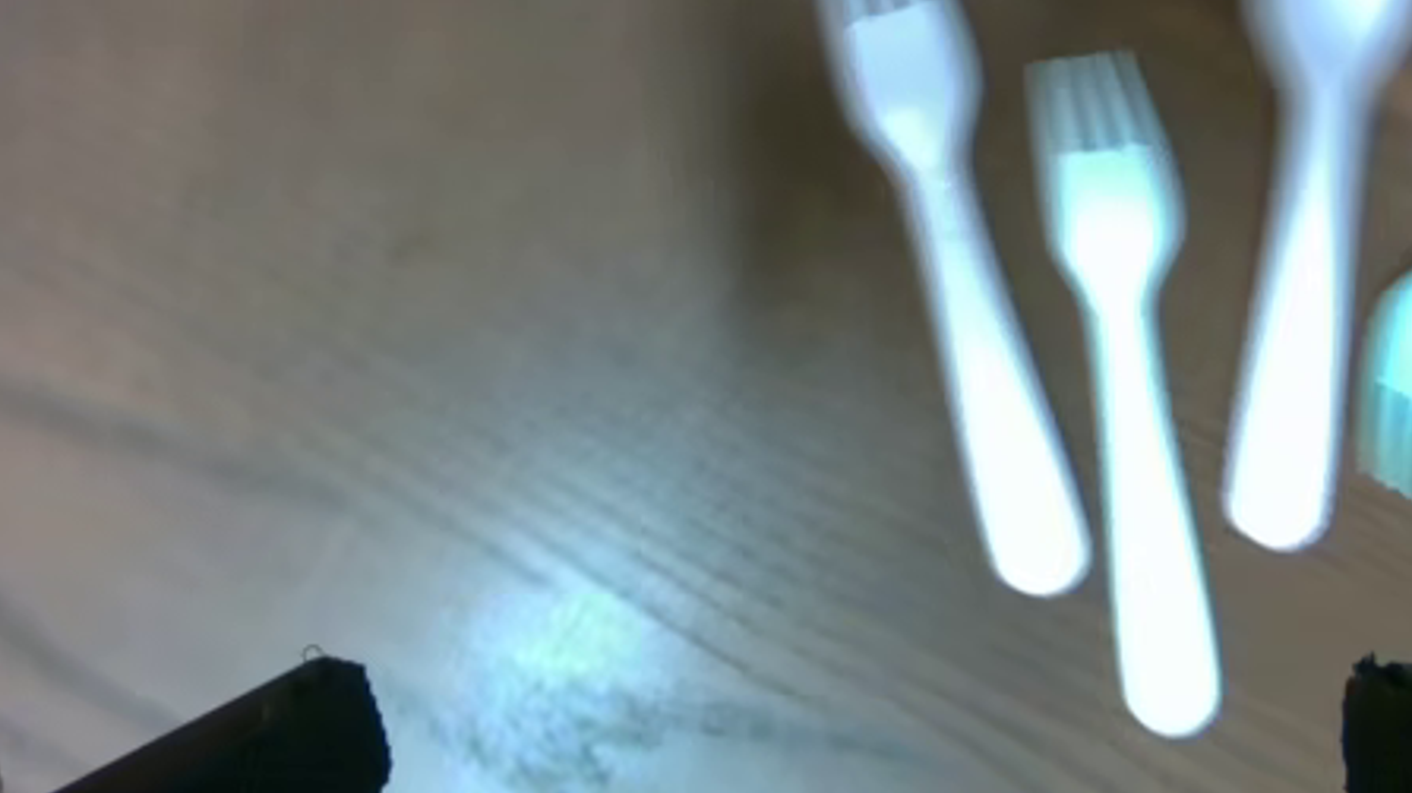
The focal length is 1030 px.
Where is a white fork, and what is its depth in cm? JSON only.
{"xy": [1100, 143], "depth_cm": 23.8}
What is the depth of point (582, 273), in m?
0.235
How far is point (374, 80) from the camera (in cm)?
23.0
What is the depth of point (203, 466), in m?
0.233
